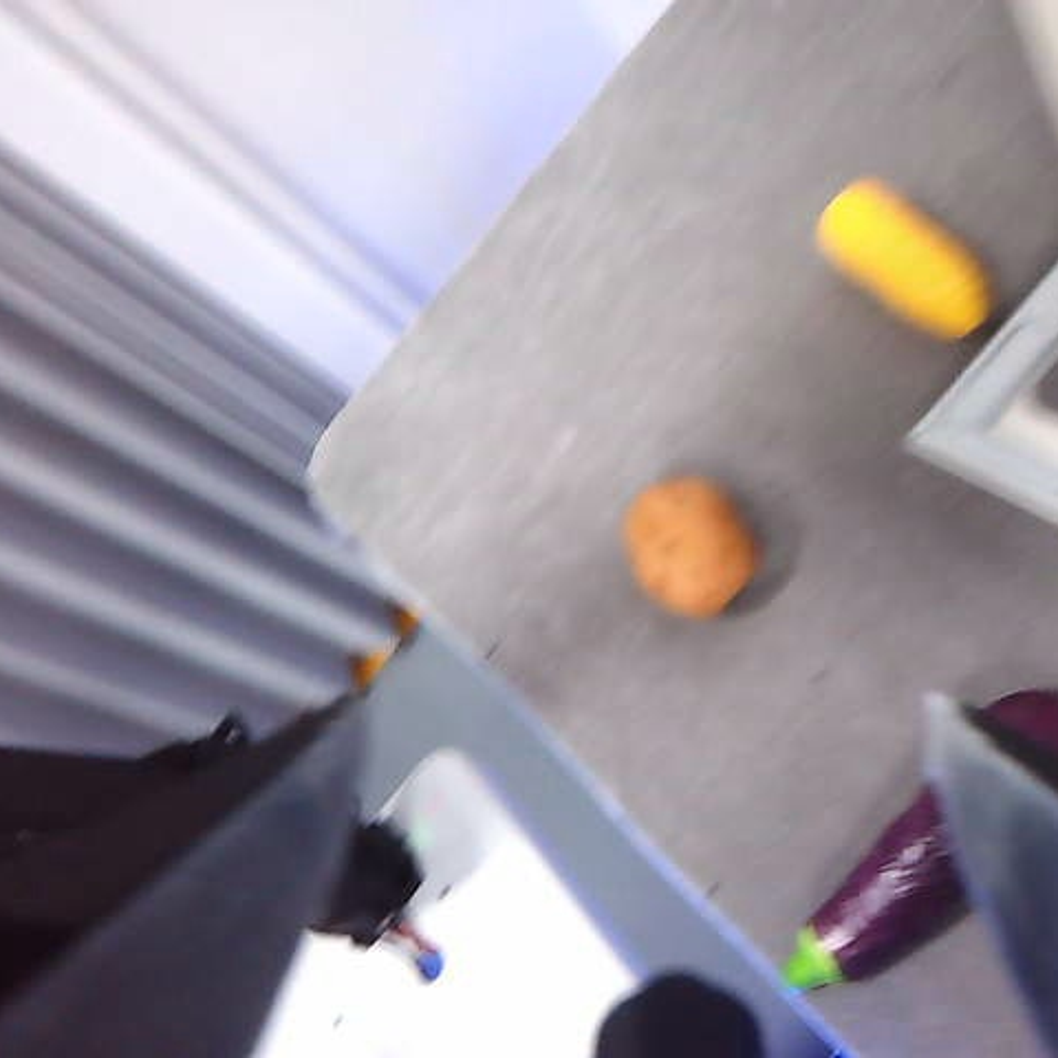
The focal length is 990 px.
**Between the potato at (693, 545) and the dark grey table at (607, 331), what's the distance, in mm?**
About 249 mm

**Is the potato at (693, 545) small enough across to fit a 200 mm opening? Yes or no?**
Yes

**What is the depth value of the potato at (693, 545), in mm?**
About 513 mm

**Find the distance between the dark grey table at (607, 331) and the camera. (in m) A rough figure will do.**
About 0.71 m

